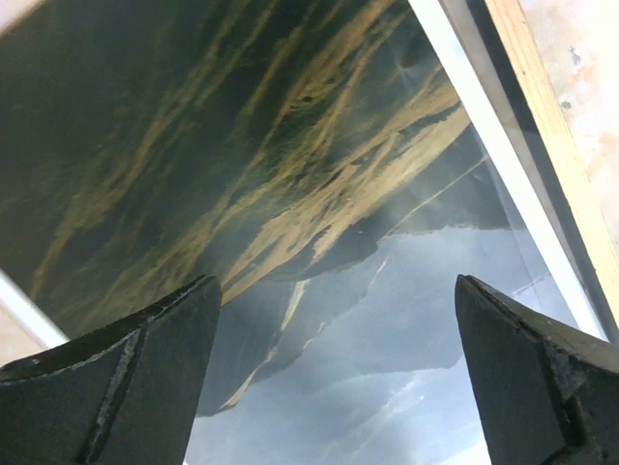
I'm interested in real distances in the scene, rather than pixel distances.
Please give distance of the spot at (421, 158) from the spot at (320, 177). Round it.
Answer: I'd say 6 centimetres.
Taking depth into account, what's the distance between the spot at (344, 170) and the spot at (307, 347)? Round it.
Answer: It comes to 11 centimetres.
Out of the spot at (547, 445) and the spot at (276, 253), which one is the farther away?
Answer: The spot at (276, 253) is the farther one.
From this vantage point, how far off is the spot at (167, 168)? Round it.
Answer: Looks like 24 centimetres.
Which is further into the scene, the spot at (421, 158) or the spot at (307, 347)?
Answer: It would be the spot at (307, 347).
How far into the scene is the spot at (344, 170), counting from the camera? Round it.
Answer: Depth: 23 centimetres.
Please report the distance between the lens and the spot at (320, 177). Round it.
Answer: Estimated at 23 centimetres.
